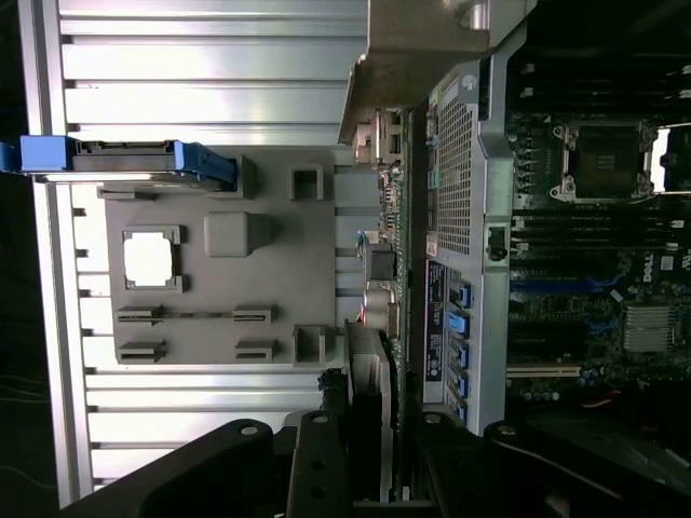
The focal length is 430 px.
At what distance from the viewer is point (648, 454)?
33.5 centimetres

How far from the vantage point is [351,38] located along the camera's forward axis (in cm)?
39.3

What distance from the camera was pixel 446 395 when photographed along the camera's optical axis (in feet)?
1.33

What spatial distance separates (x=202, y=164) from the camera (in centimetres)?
27.3

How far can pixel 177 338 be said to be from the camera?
0.42 metres

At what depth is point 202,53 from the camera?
395mm

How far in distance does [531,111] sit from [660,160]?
0.12 meters

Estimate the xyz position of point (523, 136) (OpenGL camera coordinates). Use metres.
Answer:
(0.164, 0.117, -0.388)

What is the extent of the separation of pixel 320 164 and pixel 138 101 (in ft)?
0.60

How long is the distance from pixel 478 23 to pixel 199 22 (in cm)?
27.4

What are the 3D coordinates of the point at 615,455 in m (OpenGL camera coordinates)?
(0.219, -0.154, -0.338)

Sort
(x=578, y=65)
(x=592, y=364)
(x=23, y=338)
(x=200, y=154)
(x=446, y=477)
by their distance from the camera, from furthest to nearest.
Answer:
(x=23, y=338)
(x=592, y=364)
(x=578, y=65)
(x=200, y=154)
(x=446, y=477)

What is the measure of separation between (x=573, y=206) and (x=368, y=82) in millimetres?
355

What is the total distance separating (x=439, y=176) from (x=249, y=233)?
169 mm

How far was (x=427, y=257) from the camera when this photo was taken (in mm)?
401

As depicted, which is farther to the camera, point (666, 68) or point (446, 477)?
point (666, 68)

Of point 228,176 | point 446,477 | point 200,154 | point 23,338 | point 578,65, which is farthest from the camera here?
point 23,338

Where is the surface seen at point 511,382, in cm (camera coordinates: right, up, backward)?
(16.2, -11.5, -41.0)

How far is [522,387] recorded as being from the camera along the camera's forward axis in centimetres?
41.3

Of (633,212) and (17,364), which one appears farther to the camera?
(17,364)

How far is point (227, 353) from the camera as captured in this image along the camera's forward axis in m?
0.42

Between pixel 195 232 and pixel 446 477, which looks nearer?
pixel 446 477

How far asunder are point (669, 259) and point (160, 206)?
490 mm
